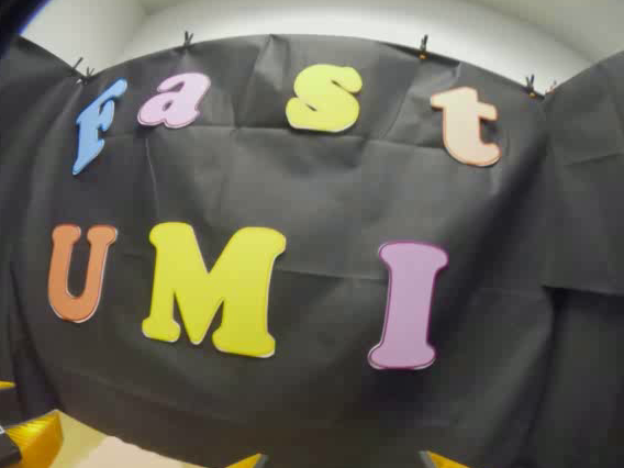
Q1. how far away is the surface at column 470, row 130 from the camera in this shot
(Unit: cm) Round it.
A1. 86 centimetres

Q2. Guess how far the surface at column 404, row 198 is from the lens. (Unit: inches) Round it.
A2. 32 inches

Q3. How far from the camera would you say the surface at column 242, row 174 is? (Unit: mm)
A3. 836 millimetres

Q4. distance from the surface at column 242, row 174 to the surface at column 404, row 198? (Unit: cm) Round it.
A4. 40 centimetres

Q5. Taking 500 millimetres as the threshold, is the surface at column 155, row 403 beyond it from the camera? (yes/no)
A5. Yes

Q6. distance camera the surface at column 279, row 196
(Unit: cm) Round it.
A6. 82 centimetres

